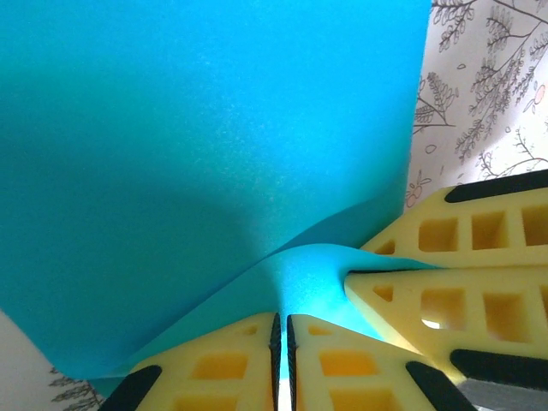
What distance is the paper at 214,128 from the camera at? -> Estimated at 64 mm.
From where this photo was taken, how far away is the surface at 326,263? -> Looks like 95 mm.
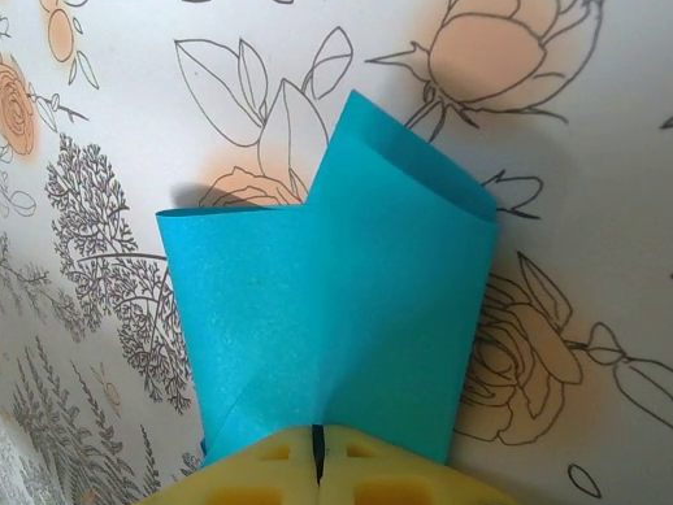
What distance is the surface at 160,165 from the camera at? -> Estimated at 104 mm.
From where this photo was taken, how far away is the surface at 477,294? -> Looks like 65 mm.
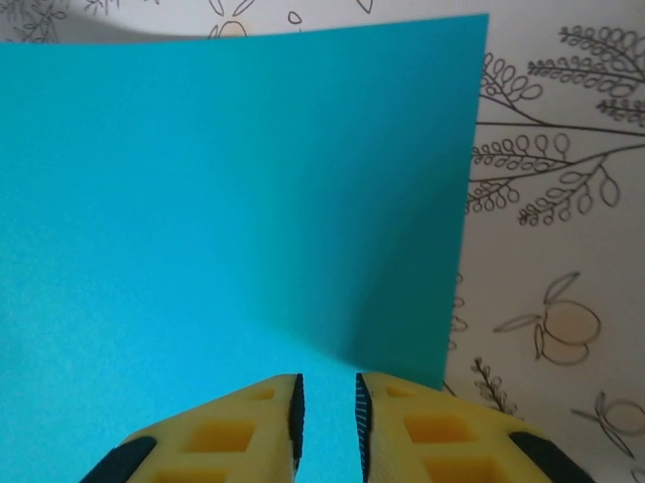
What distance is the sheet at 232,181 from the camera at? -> Estimated at 106 mm.
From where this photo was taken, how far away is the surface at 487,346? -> Looks like 84 mm.
